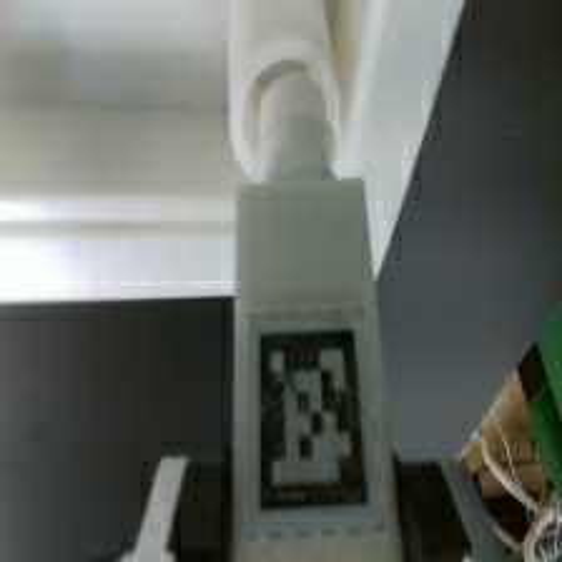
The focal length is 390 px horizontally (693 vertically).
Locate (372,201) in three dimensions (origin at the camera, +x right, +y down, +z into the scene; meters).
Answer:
(0.031, -0.015, 0.142)

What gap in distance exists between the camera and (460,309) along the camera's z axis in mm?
237

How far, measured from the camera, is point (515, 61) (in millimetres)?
157

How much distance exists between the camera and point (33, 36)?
128 millimetres

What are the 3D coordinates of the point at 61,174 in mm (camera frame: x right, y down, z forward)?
(-73, -19, 130)

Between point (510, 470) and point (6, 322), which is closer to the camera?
point (6, 322)

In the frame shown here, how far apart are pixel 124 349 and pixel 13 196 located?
9.6 centimetres

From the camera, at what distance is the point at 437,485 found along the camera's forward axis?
79 mm

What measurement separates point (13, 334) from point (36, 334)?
1.0 cm

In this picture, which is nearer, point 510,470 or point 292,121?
point 292,121

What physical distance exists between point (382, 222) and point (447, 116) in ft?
0.148

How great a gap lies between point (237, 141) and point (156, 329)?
10.6cm

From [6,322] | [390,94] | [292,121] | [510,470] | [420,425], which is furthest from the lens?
[510,470]

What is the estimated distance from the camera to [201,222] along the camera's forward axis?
0.449 ft

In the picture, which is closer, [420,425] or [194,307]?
[194,307]

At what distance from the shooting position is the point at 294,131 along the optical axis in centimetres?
9.5

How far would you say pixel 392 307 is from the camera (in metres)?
0.227

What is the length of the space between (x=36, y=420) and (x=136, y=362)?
69mm

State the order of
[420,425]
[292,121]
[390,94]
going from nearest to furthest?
[292,121] < [390,94] < [420,425]

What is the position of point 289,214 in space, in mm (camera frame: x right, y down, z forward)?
(1, -8, 87)

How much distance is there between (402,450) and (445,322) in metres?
0.104

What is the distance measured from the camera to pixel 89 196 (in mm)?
129

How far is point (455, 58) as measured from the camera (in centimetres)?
15.3
